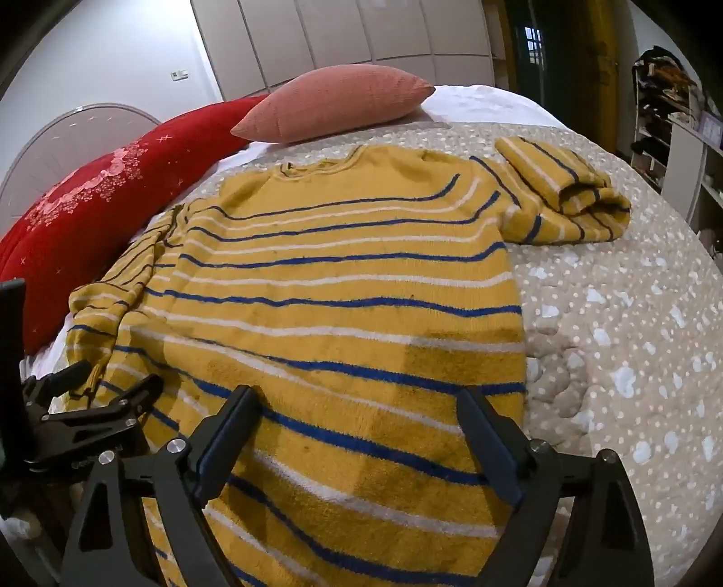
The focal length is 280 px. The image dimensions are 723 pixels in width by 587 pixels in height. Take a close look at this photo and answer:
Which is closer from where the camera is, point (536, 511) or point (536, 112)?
point (536, 511)

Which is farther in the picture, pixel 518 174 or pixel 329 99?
pixel 329 99

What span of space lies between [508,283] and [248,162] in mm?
557

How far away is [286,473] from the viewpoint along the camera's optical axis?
0.280ft

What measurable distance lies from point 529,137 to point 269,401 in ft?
1.690

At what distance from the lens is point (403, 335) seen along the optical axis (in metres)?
0.123

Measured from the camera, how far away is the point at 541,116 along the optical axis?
0.477 meters

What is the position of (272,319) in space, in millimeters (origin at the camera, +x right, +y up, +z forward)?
(-47, -5, 147)

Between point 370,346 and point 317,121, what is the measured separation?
0.547m

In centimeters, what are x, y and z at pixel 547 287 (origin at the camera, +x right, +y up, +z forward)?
(11.6, 1.3, 14.1)

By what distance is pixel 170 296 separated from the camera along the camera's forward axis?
0.182 meters

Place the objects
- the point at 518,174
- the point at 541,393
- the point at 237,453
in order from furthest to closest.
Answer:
1. the point at 518,174
2. the point at 541,393
3. the point at 237,453

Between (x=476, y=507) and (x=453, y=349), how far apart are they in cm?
6.7

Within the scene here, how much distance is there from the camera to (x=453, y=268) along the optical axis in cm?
14.6

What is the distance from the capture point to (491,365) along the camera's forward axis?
4.28 inches

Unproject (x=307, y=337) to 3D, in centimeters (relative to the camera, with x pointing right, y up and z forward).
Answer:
(-2.5, -1.4, 13.4)

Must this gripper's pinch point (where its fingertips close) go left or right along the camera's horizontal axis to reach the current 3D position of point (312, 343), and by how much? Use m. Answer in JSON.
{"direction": "left", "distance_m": 0.023}

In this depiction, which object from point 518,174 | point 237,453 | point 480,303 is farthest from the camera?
point 518,174

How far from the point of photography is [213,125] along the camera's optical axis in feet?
1.918

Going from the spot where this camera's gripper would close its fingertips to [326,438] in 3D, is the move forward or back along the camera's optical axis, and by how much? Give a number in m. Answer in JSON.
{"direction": "back", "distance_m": 0.036}

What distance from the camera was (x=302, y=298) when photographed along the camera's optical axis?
0.152m

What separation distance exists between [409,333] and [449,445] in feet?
0.172

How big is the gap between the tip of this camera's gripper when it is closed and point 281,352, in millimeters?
41

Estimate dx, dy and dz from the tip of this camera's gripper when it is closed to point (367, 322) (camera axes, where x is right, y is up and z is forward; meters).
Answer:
(0.003, 0.030, 0.002)

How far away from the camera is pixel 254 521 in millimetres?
77

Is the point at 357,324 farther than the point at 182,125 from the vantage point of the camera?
No

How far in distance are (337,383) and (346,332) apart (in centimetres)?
2.7
